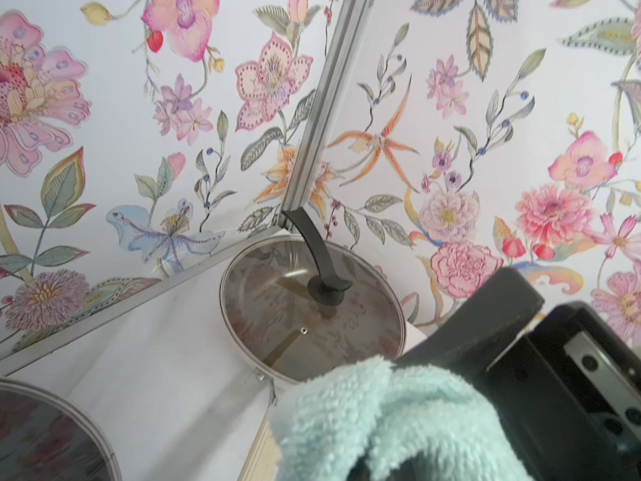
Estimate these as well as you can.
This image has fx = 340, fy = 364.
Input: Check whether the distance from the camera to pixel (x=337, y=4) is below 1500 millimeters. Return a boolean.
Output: true
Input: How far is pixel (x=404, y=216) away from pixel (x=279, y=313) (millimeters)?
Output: Best guess: 335 millimeters.
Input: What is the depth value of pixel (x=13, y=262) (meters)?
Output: 0.456 meters, roughly.
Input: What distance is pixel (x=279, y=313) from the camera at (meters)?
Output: Roughly 0.547 meters.
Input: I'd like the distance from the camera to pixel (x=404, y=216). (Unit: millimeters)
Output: Roughly 721 millimeters from the viewpoint.
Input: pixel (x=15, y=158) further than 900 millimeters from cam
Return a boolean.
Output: false
